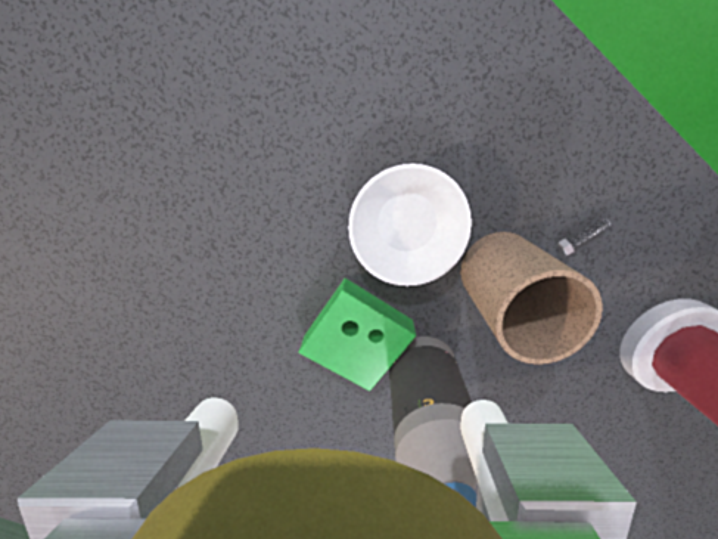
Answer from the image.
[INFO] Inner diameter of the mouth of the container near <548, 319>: 57 mm
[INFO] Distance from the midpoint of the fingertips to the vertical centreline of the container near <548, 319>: 115 mm
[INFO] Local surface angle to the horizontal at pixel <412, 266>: 44°
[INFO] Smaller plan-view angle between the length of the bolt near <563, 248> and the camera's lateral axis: 37°
